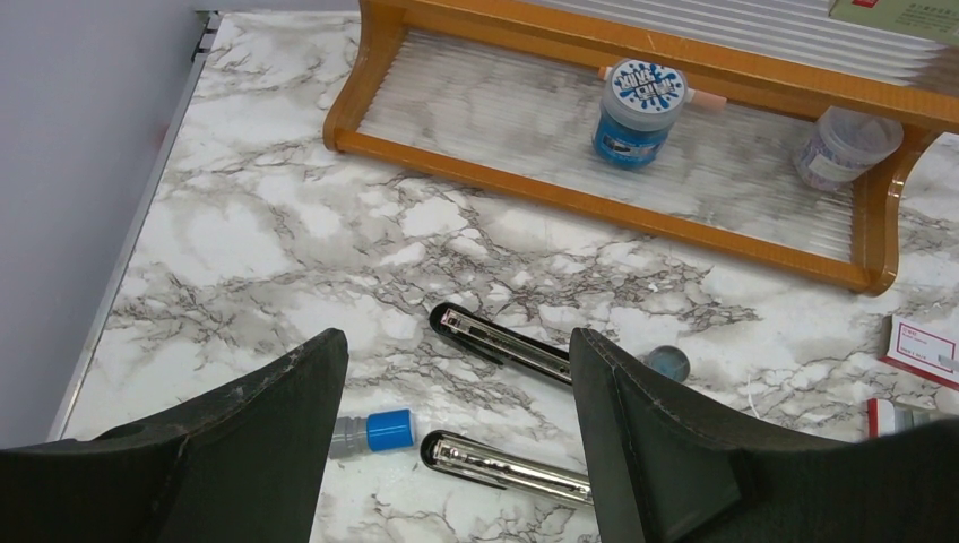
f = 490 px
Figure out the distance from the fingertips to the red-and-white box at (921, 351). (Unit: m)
0.426
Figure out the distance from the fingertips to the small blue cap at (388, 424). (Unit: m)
0.228
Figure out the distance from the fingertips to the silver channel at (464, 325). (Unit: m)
0.228
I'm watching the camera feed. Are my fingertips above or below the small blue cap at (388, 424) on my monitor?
above
